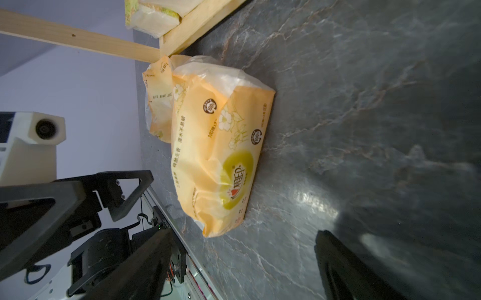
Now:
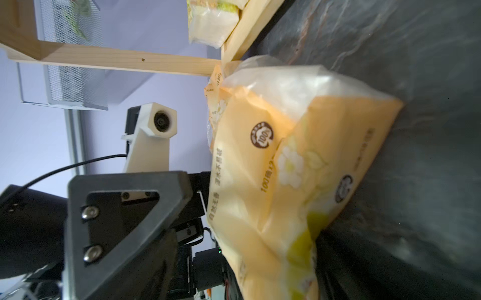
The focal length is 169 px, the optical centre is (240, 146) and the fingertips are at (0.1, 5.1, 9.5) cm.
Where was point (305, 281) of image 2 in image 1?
[229, 190]
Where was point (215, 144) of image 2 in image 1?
[179, 114]
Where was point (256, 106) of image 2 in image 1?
[206, 89]
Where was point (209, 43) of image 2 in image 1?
[148, 32]
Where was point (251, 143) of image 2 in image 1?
[203, 111]
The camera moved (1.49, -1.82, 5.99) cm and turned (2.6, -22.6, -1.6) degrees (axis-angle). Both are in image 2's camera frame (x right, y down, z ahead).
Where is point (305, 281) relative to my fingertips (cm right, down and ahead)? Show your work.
Same point in image 1: (229, 190)
Lens distortion: small
With the camera's turn undone = (229, 190) rotated by (-2.6, 22.6, 1.6) degrees = (297, 202)
Parallax in y = 202 - 281 = -79 px
Pixels from centre = 202 - 146 = 56 px
Depth = (focal length * move down - pixels from centre * move ahead) / parallax = (169 * (-1.82) - 56 * 5.99) / (-79) = (-307.58 - 335.44) / (-79) = -643.02 / (-79) = 8.1 cm
Right of the camera ~ 3.1 cm
Down from the camera ~ 6.1 cm
From the fingertips = (right, down, depth) - fingertips = (3.1, 6.1, 8.1) - (0.1, 5.1, 9.5) = (3.0, 1.0, -1.4) cm
Between the fingers? maybe
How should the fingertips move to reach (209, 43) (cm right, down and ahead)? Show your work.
Same point in image 1: (148, 32)
Lens distortion: small
With the camera's turn undone = (148, 32) rotated by (-2.6, 22.6, 1.6) degrees = (226, 53)
Parallax in x = 226 - 209 = 17 px
Pixels from centre = 226 - 240 = -14 px
Depth = (focal length * move right - pixels from centre * move ahead) / parallax = (169 * 1.49 - (-14) * 5.99) / 17 = (251.81 - (-83.86)) / 17 = 335.67 / 17 = 19.7 cm
Right of the camera ~ -3.8 cm
Down from the camera ~ -11.2 cm
From the fingertips = (right, down, depth) - fingertips = (-3.8, -11.2, 19.7) - (0.1, 5.1, 9.5) = (-3.9, -16.3, 10.2) cm
Between the fingers? no
